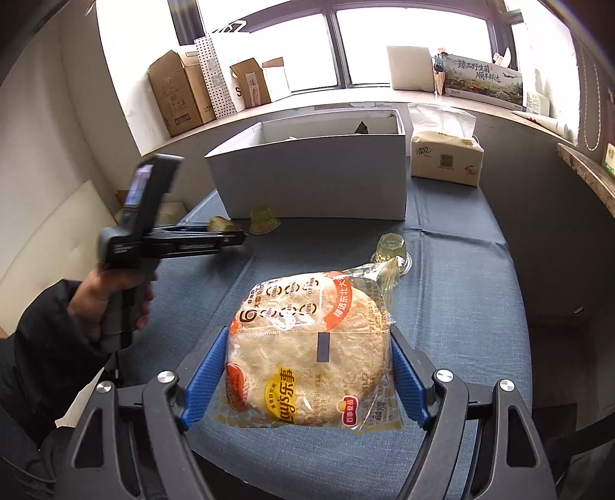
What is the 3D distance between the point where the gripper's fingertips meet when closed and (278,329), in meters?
0.03

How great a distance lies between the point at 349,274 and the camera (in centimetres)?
11.0

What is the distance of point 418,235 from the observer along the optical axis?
27.2cm

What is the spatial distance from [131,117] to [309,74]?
31.84 inches

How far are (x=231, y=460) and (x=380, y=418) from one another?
145mm

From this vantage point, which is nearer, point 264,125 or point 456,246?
point 456,246

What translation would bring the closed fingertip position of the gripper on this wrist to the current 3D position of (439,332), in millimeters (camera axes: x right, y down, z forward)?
(122, 23, 53)

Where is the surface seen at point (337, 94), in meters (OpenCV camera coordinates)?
(0.112, -0.558, 0.614)

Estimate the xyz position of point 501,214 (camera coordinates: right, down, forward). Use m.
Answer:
(0.508, -0.133, 0.436)

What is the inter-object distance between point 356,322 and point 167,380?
7.7 centimetres

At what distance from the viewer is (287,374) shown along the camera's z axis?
3.46 inches

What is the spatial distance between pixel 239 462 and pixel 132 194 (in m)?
0.26

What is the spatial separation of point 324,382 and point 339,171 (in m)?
0.26

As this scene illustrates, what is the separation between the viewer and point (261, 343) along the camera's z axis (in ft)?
0.32

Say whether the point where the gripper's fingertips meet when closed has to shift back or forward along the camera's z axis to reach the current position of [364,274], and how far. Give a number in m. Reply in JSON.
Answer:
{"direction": "back", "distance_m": 0.021}

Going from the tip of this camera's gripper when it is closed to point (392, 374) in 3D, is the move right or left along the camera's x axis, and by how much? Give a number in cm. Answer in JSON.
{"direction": "right", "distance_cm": 3.6}

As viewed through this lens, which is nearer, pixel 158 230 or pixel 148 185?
pixel 148 185

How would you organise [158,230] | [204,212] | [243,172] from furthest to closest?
[204,212] → [243,172] → [158,230]

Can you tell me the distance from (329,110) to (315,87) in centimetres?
63.3

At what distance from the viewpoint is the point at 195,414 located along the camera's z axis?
64 mm

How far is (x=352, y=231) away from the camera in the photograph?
30.4 cm

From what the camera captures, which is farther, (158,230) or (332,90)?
(332,90)

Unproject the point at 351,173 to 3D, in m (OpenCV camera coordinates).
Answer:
(0.060, -0.115, 0.273)

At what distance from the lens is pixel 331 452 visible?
134 millimetres

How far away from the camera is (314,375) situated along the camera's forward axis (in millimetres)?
86

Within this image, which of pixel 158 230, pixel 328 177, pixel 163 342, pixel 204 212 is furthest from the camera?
pixel 204 212

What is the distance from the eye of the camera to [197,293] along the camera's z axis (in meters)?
0.28
